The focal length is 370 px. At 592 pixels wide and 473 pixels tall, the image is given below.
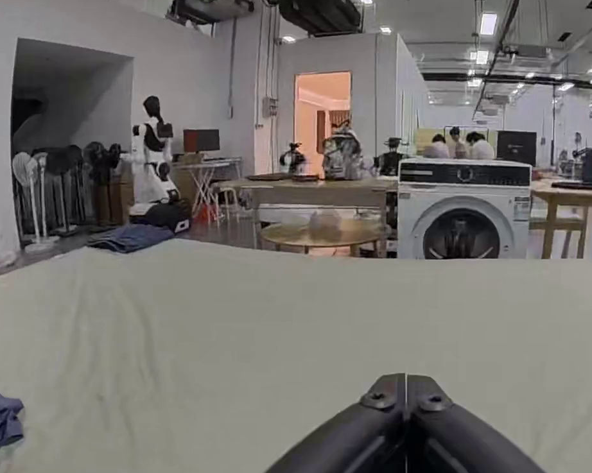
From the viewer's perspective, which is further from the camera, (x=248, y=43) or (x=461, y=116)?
(x=461, y=116)

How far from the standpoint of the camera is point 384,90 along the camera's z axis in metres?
6.078

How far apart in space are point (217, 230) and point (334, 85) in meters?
3.947

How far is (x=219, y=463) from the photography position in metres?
0.382

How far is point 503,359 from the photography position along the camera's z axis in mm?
504

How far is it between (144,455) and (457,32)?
8523 millimetres

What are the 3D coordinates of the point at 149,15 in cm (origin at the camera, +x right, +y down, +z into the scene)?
(-250.6, -326.3, 483.1)

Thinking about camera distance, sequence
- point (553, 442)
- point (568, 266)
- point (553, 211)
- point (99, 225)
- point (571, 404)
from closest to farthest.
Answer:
point (553, 442)
point (571, 404)
point (568, 266)
point (553, 211)
point (99, 225)

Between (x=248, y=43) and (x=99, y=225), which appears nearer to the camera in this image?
(x=99, y=225)

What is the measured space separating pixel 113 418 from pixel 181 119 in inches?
234.92

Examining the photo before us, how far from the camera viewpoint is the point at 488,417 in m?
0.388

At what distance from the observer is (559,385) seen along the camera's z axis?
405mm

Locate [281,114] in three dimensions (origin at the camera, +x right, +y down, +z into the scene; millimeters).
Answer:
(-354, -2334, 6891)

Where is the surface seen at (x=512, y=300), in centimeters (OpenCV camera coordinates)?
(47.3, 15.2, 70.4)

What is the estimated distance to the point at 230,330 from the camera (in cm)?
70.9

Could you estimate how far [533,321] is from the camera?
596 millimetres

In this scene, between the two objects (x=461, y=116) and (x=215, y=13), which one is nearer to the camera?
(x=215, y=13)

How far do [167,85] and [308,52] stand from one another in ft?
8.984

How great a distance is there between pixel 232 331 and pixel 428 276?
534mm

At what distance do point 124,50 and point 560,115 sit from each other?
8.050 meters

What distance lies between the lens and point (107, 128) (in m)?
5.107

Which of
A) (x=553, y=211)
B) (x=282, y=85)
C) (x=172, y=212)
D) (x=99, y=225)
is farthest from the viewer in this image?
(x=282, y=85)

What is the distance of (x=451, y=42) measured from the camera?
6.716 metres
